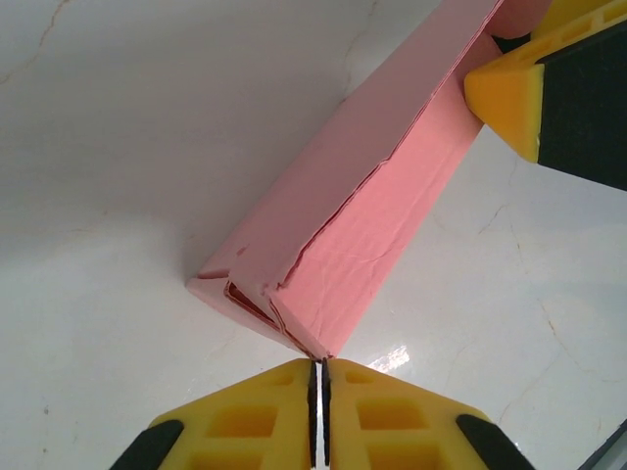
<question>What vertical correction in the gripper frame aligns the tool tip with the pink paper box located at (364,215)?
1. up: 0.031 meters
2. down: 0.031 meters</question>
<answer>1</answer>
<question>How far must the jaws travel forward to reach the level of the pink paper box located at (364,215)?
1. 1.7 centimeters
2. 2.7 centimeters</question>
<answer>2</answer>
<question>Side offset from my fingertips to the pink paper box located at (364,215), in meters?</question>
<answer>right: 0.012 meters</answer>
